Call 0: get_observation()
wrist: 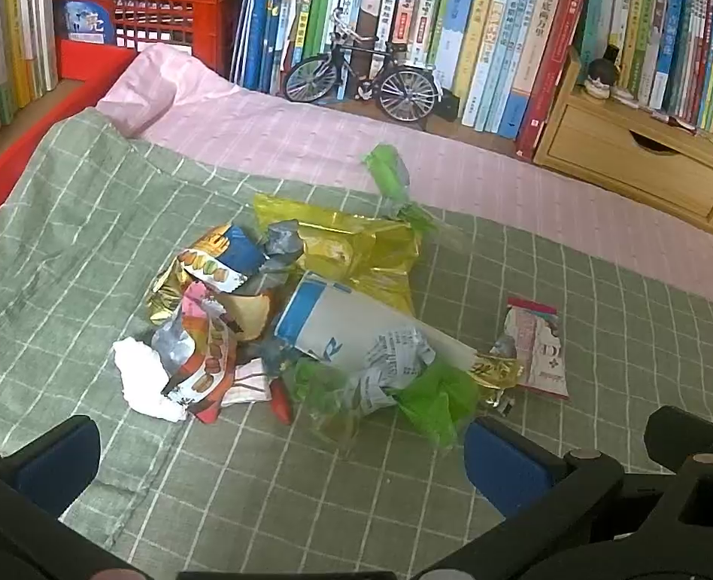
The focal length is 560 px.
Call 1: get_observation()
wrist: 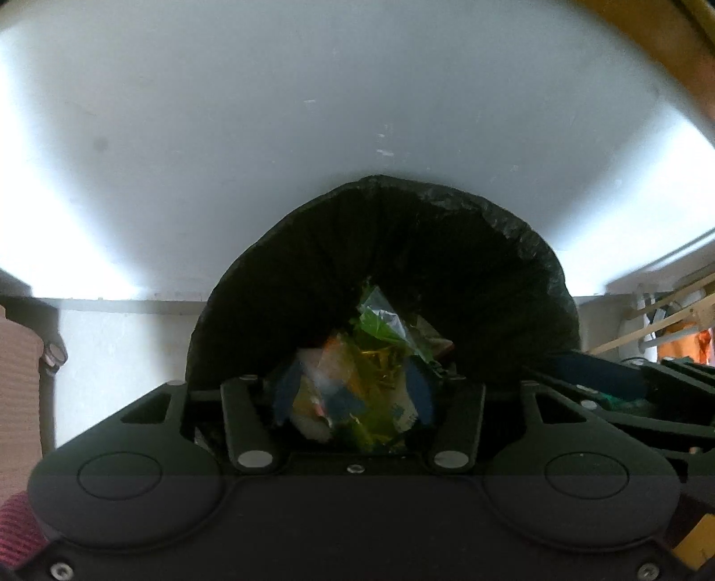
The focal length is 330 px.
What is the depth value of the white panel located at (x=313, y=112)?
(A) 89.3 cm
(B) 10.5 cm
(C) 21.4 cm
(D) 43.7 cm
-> (C) 21.4 cm
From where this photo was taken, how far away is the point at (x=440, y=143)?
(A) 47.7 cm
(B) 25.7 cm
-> (B) 25.7 cm
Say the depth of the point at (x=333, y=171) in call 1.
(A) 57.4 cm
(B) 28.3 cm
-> (B) 28.3 cm
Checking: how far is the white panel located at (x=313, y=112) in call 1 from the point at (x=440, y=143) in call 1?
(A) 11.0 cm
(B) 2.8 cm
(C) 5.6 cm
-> (A) 11.0 cm
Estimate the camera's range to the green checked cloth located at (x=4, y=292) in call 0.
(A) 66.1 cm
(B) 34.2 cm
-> (B) 34.2 cm
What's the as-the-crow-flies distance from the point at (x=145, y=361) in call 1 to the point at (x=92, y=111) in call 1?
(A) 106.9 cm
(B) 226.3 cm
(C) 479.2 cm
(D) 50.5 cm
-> (D) 50.5 cm
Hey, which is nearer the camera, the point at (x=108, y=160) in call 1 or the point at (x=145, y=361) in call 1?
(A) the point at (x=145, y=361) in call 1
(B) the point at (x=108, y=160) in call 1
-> (B) the point at (x=108, y=160) in call 1
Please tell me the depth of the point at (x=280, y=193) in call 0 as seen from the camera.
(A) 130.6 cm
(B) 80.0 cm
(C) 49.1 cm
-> (C) 49.1 cm
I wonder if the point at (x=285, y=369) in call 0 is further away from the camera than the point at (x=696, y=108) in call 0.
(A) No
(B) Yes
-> (A) No
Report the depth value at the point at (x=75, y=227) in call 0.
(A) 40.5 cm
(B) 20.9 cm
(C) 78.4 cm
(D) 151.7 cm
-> (A) 40.5 cm
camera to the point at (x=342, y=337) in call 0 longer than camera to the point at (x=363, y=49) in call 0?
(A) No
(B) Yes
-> (A) No
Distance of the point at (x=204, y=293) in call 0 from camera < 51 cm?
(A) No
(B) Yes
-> (B) Yes
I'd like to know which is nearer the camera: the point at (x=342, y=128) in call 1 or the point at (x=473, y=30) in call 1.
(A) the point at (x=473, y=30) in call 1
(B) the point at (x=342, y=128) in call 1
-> (A) the point at (x=473, y=30) in call 1
